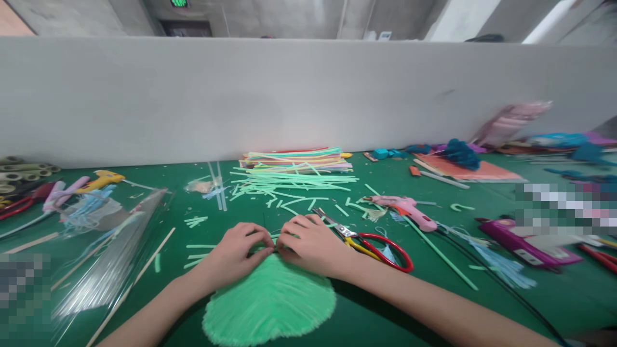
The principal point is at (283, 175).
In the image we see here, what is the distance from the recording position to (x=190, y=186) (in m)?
0.425

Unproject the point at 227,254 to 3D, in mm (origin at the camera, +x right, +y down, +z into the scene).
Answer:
(-80, 148, 218)

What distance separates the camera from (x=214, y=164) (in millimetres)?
558

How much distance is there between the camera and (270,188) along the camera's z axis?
429 mm

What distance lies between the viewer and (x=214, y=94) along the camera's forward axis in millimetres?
514

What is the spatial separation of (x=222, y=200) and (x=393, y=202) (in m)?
0.420

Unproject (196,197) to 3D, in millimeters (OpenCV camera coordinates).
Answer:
(-234, 76, 410)

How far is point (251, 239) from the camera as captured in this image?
9.78 inches

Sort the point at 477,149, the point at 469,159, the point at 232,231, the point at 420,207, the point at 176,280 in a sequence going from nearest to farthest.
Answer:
1. the point at 176,280
2. the point at 232,231
3. the point at 420,207
4. the point at 469,159
5. the point at 477,149

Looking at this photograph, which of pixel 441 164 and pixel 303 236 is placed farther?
pixel 441 164

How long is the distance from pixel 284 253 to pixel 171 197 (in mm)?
354

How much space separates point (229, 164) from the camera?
567 mm

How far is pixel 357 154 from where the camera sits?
60.9cm

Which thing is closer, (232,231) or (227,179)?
(232,231)

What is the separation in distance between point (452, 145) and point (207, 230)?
0.849 metres

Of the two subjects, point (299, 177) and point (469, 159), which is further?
point (469, 159)

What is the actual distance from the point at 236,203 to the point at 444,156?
2.596ft

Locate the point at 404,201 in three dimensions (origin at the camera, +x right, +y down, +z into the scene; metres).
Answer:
(0.283, 0.082, 0.362)

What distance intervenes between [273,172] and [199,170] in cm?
27.0

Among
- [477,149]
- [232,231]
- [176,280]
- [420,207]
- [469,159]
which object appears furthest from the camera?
[477,149]

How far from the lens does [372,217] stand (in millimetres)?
347

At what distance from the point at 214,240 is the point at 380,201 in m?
0.385

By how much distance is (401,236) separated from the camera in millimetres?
308
